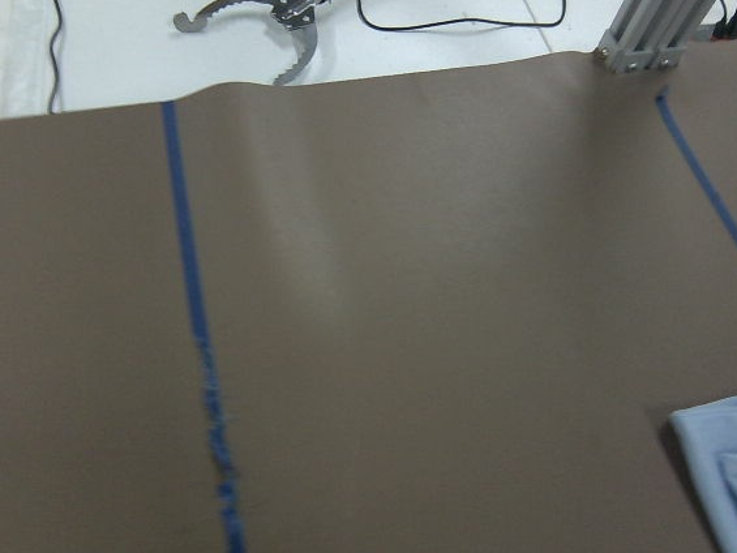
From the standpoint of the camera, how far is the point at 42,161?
47.4cm

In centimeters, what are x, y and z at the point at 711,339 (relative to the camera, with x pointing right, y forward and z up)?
(23.2, 40.8, -4.3)

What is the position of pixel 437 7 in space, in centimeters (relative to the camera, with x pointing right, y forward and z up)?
(8.3, 71.9, 32.2)

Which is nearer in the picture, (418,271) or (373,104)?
(418,271)

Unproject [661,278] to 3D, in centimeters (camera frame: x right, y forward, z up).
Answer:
(20.8, 42.8, -0.1)

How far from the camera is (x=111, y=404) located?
394mm

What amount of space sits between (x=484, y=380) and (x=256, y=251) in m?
0.18

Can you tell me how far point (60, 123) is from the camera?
19.31 inches

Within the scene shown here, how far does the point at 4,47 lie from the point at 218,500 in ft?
2.01

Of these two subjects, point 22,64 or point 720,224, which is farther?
point 22,64

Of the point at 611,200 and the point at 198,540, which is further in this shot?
the point at 611,200

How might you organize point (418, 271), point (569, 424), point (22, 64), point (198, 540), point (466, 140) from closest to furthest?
point (198, 540) < point (569, 424) < point (418, 271) < point (466, 140) < point (22, 64)

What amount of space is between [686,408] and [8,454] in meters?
0.43

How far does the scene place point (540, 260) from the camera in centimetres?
43.5

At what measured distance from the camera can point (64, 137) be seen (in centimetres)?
48.3

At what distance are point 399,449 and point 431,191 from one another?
0.19m

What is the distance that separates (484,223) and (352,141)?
0.12 metres

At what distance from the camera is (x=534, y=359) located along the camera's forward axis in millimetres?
405

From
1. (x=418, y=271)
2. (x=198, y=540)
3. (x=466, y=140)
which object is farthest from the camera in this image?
(x=466, y=140)

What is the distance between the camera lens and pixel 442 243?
44.2 cm

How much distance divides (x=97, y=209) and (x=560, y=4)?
57.8cm

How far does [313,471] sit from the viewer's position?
376 mm

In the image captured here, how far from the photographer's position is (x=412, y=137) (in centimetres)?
48.2
